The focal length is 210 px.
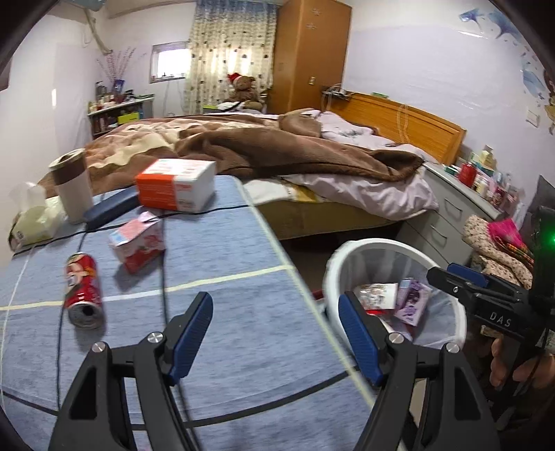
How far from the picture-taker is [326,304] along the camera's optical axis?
0.24 metres

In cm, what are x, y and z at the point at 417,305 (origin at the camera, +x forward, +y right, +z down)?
(28.8, 23.9, 11.1)

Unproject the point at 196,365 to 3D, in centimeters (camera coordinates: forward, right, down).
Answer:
(16.6, -7.3, 11.8)

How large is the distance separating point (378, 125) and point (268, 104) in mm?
1537

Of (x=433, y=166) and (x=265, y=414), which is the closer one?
(x=265, y=414)

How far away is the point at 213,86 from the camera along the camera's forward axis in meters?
1.97

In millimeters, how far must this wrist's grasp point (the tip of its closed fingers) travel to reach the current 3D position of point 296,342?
99

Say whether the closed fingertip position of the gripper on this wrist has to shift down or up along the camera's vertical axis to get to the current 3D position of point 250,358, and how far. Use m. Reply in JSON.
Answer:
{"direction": "down", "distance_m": 0.079}

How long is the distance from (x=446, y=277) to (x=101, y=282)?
0.39 meters

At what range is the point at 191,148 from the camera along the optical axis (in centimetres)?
69.4

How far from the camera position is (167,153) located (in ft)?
2.09

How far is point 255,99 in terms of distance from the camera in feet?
6.95

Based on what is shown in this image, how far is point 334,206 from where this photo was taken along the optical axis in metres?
0.72

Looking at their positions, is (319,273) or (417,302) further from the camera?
(319,273)

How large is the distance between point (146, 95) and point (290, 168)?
7.605ft

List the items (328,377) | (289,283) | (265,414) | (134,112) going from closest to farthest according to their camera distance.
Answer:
(265,414) → (328,377) → (289,283) → (134,112)

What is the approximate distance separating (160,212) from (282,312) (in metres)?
0.27

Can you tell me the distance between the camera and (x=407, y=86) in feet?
3.36

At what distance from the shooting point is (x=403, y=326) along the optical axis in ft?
0.95

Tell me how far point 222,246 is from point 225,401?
0.20 m

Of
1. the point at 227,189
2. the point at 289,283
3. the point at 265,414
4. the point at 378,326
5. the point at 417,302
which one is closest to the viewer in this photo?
the point at 378,326

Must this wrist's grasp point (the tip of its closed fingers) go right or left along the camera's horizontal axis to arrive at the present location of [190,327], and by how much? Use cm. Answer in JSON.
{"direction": "left", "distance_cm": 3.7}

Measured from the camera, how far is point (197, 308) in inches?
3.75

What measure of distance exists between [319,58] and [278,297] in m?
2.23

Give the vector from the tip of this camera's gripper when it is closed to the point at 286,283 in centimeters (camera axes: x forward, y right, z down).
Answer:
(12.5, 1.5, 1.9)

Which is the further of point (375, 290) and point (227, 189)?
point (227, 189)

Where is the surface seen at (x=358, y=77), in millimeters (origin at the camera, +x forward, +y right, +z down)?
(1450, 783, -1500)
